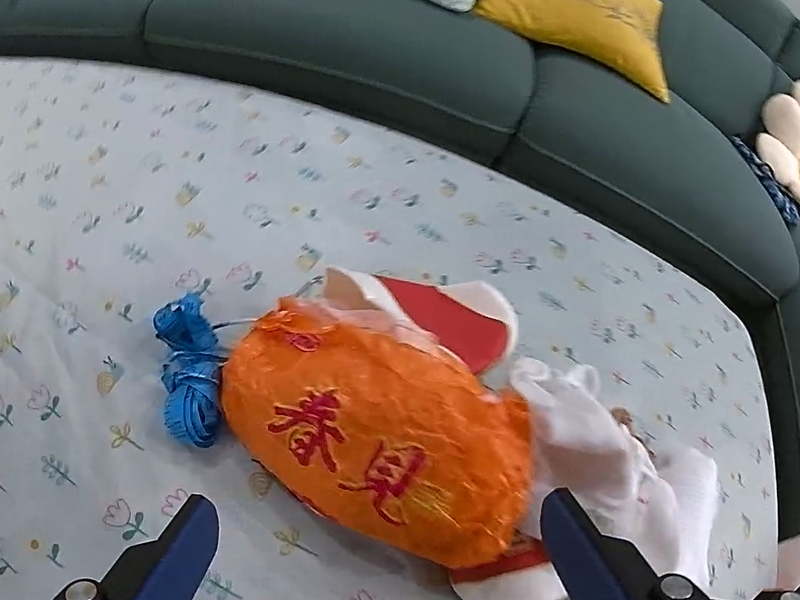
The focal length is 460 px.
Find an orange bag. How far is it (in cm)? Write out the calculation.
Pixel: (367, 419)
Edges: (335, 519), (425, 333)
Span in pixels = √((425 - 335)² + (519 - 333)²) = 207 px
Real span ≈ 8.2 cm
Depth = focal length · real span / span in pixels = 460 · 8.2 / 207 = 18.2 cm
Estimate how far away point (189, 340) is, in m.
0.215
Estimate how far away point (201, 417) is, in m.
0.199
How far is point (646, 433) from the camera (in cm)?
27.6
